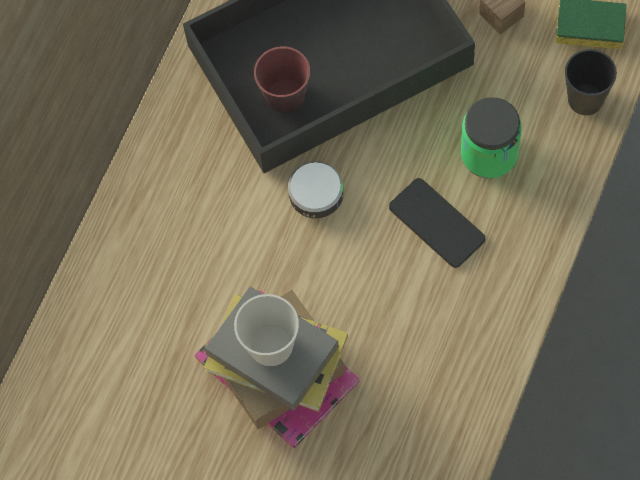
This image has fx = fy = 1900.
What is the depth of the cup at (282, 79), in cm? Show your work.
Real size ≈ 10.2 cm
Edges: (282, 47), (282, 112)
Apparent size = 112 - 47 = 65 px
Distance = focal length × real size / apparent size = 1900 × 10.2 / 65 = 298.2 cm
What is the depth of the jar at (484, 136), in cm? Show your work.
Real size ≈ 8.6 cm
Edges: (462, 134), (519, 141)
Apparent size = √((519 - 462)² + (141 - 134)²) = 57 px
Distance = focal length × real size / apparent size = 1900 × 8.6 / 57 = 286.7 cm
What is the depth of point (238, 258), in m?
2.922
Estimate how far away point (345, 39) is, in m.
3.051
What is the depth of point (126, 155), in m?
2.996
